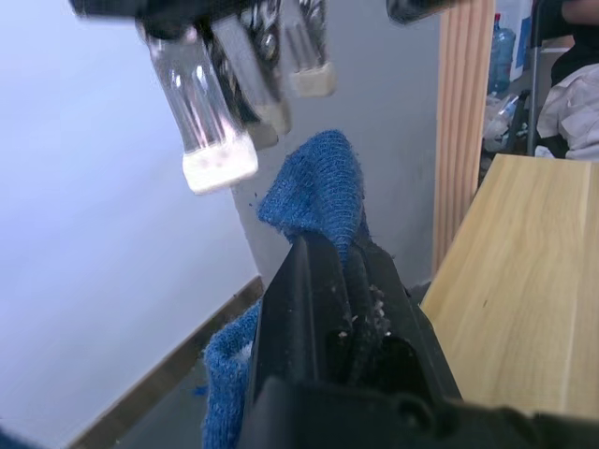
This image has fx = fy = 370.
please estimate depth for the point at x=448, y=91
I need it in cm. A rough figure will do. About 37 cm.
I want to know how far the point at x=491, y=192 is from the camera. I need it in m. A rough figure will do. About 0.41 m.
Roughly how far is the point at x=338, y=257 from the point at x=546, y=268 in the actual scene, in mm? About 293 mm.
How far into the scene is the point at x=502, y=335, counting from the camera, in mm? About 265 mm.
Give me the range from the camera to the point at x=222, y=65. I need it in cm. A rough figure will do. About 11 cm.
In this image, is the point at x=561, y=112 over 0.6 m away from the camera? Yes.
